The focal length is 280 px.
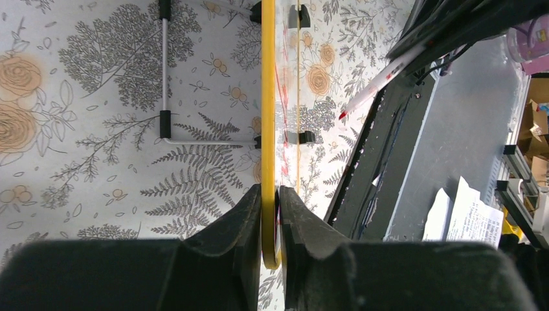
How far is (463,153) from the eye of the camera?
61.9cm

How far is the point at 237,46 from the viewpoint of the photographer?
311 millimetres

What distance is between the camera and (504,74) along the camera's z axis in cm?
75.8

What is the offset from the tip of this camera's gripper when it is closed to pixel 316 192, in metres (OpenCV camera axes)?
(0.057, 0.027, 0.230)

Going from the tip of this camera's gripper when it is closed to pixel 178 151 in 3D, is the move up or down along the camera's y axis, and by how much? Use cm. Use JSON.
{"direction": "up", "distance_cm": 2.6}

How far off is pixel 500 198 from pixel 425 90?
44.8 centimetres

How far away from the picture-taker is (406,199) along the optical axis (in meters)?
0.49

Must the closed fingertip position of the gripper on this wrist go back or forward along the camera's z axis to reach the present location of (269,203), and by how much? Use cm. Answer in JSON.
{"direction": "back", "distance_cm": 2.8}

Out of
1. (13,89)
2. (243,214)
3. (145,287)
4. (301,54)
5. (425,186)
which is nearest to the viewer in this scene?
(145,287)

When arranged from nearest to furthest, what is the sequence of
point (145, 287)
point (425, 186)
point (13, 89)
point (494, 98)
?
1. point (145, 287)
2. point (13, 89)
3. point (425, 186)
4. point (494, 98)

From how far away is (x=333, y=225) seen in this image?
15.64 inches

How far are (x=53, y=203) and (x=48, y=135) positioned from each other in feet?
0.18

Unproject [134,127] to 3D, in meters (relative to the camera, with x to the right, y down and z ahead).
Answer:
(-0.129, -0.028, 0.254)

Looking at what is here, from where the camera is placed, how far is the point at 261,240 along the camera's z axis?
0.390 feet

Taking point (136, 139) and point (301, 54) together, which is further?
point (301, 54)

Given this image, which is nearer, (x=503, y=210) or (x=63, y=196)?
(x=63, y=196)

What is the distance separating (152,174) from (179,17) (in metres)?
0.16

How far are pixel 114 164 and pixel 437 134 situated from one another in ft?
1.85

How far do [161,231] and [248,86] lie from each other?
0.18 m

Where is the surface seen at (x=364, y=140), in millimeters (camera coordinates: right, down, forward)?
(140, -29, 437)

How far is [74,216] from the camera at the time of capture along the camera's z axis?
0.23 meters

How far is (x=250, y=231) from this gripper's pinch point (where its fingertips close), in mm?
63

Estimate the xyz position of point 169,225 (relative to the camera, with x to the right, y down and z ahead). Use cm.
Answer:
(-10.4, 6.6, 27.2)

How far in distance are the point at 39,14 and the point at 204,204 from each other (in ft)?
0.69

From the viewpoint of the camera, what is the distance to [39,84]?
21.7cm

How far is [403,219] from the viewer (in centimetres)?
48.9

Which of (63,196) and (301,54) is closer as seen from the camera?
(63,196)
